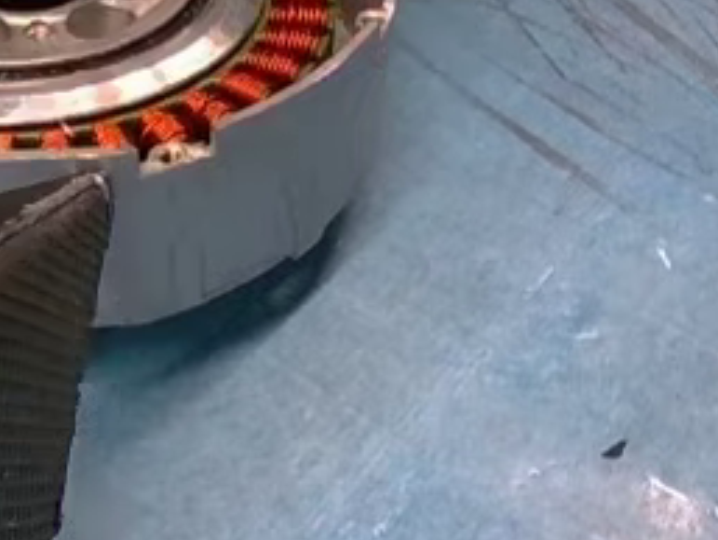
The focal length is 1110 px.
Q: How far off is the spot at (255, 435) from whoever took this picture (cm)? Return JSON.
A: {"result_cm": 12.9}
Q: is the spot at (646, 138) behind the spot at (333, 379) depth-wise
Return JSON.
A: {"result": true}
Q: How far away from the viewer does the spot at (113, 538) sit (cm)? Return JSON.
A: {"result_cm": 11.8}
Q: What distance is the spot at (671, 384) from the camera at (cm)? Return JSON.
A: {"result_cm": 13.8}
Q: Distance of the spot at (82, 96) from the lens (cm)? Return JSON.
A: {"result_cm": 12.3}
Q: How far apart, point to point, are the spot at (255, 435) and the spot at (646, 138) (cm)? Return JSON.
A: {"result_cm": 8.4}
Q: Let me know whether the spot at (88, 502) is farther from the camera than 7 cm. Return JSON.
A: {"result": true}
